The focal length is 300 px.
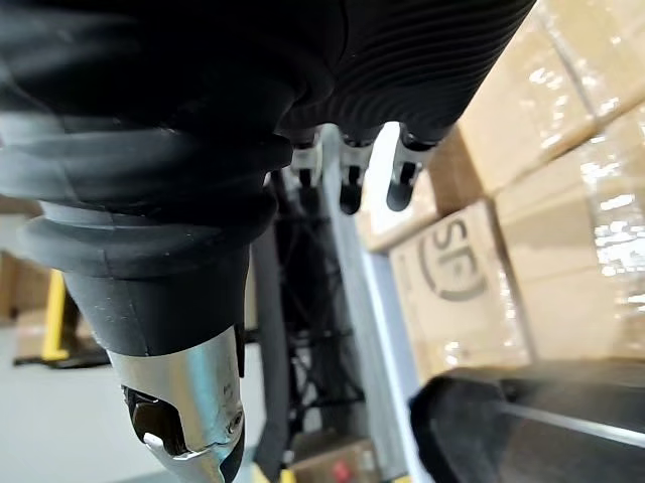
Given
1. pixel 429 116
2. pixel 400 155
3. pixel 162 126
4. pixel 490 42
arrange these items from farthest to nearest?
1. pixel 400 155
2. pixel 429 116
3. pixel 490 42
4. pixel 162 126

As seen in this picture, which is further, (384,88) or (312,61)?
(384,88)

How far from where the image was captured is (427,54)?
0.069 meters

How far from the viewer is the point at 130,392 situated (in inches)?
2.58

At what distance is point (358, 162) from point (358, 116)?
5.6cm

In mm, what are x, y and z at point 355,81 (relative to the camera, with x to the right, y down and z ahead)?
(10, -43, 77)

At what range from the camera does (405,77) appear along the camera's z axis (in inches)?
3.06

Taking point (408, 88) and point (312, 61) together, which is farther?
point (408, 88)

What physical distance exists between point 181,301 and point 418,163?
0.392ft

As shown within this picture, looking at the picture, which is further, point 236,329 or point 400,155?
point 400,155

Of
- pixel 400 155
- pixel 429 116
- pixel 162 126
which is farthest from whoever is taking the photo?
pixel 400 155

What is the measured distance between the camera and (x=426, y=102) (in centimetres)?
8.9

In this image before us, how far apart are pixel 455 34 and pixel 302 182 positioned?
0.335 ft

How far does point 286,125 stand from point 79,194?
0.069m

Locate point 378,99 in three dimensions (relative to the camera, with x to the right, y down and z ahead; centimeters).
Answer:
(1.7, -4.4, 8.6)

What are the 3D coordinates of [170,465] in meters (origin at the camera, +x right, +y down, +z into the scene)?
(-0.037, 0.053, 0.077)

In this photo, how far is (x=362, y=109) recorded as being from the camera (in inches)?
3.59

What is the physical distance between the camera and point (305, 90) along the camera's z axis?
0.065 metres

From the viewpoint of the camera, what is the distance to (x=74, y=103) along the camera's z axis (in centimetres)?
3.9

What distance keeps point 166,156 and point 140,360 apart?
0.042 m

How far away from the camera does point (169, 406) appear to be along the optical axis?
6.8cm

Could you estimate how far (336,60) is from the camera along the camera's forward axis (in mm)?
65
